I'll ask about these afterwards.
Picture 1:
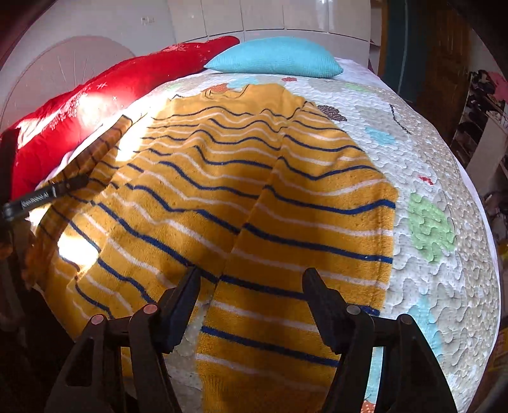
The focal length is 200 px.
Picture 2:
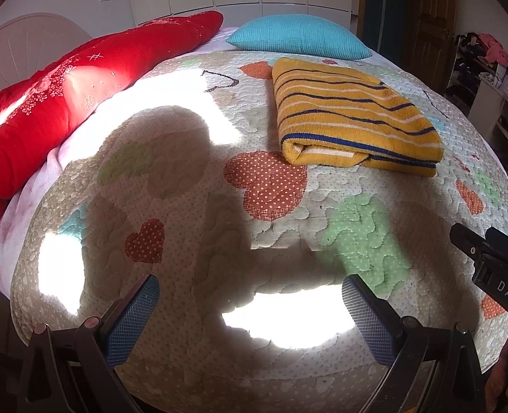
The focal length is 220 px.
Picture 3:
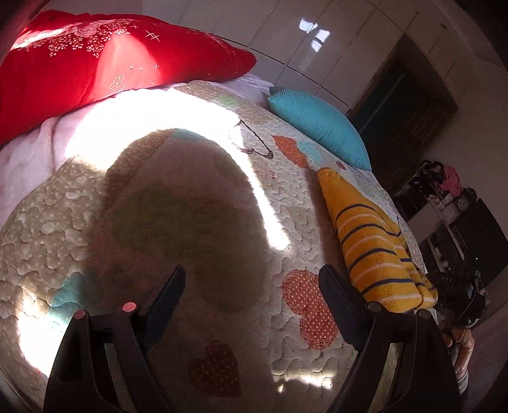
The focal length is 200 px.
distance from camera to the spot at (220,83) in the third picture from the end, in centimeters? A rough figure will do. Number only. 39
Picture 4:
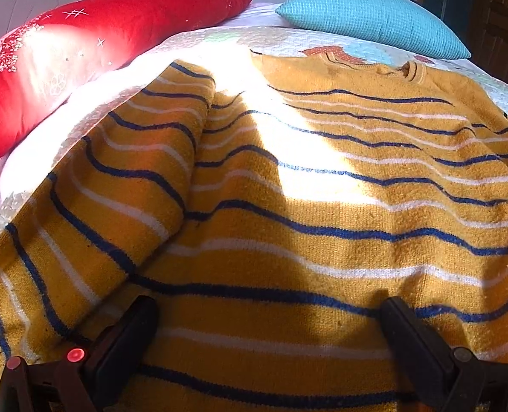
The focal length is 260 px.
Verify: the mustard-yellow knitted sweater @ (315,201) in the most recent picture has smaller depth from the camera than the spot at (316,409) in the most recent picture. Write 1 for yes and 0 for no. 0
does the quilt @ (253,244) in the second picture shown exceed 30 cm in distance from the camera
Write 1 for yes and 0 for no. 0
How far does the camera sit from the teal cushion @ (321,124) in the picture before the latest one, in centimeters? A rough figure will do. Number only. 54
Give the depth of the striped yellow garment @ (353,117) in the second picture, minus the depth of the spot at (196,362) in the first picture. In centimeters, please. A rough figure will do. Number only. 8
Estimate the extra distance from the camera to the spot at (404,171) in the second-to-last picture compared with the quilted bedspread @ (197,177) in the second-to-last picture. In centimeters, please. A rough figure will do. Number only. 177
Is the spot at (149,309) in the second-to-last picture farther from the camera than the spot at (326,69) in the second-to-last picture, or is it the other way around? spot at (326,69) in the second-to-last picture
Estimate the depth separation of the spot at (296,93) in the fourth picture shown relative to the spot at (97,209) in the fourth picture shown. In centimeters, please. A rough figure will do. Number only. 10
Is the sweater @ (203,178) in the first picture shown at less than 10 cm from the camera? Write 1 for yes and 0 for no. 0
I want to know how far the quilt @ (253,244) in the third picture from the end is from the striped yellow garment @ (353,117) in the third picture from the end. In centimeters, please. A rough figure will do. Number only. 17
